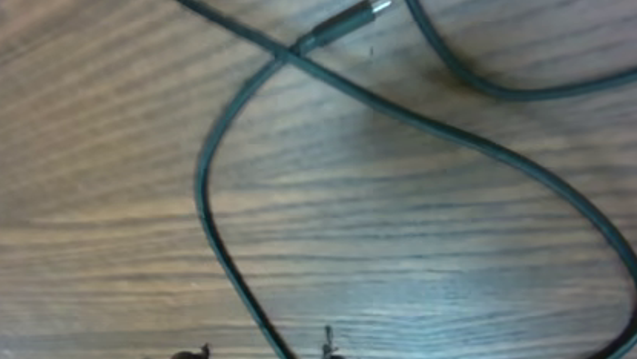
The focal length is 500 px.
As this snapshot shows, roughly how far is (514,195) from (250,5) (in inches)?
4.98

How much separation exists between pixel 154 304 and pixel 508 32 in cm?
20.4

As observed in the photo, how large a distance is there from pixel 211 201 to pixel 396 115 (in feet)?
0.301

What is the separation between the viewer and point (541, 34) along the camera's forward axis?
0.181 meters

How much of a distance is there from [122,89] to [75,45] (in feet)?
0.095

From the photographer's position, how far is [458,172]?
20.1cm

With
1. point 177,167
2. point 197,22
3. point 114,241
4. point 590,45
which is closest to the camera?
point 590,45

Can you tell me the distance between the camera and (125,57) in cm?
21.3

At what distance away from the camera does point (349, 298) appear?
227mm

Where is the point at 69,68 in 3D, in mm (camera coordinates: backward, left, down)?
(-221, 115, -51)

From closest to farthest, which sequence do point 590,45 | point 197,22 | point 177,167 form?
point 590,45, point 197,22, point 177,167

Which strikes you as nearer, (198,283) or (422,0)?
(422,0)

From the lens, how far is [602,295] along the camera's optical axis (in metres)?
0.204

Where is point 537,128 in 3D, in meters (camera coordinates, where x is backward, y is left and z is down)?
(-0.190, -0.079, -0.018)

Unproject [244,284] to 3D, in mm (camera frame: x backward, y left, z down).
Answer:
(-236, 36, 51)

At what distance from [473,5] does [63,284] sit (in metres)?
0.242

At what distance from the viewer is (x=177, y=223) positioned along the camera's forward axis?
23.4 cm

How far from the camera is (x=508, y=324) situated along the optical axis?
21.6 centimetres

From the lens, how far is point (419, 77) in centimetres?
19.3

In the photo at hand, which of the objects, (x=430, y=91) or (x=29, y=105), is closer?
(x=430, y=91)

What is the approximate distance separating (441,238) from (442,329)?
4.4 cm

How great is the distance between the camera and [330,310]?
0.231 meters

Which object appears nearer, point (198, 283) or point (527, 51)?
point (527, 51)
